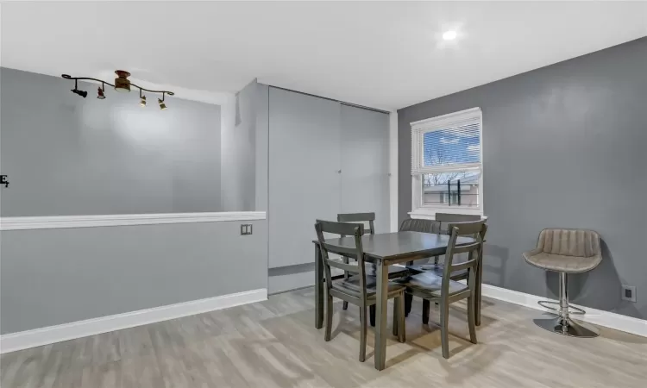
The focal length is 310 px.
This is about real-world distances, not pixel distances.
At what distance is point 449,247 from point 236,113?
10.1ft

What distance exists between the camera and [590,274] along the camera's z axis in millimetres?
2789

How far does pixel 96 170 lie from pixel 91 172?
0.15ft

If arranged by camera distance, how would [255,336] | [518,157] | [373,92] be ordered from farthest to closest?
[373,92] > [518,157] > [255,336]

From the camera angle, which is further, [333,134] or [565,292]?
[333,134]

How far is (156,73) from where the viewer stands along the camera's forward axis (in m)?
3.25

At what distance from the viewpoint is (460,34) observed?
248 centimetres

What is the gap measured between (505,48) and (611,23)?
687 mm

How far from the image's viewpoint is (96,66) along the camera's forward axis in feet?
9.98

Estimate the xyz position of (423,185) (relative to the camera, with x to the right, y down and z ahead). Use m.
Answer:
(1.43, -0.12, 4.44)

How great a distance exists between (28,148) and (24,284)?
159cm

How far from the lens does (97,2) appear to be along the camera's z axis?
204 centimetres

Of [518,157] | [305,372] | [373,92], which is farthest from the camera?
[373,92]

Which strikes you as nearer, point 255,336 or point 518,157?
point 255,336

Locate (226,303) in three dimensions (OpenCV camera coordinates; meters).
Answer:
(-1.01, 1.15, 3.22)

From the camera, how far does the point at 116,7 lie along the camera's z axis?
2.09 m

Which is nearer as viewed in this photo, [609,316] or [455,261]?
[609,316]

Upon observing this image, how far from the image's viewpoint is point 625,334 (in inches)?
98.9

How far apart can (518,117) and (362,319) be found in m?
2.74

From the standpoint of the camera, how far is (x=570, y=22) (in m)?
2.30

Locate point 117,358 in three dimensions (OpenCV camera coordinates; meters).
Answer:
(-1.46, 1.17, 2.19)

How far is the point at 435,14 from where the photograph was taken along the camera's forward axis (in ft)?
7.20

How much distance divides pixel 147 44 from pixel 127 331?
2450 millimetres
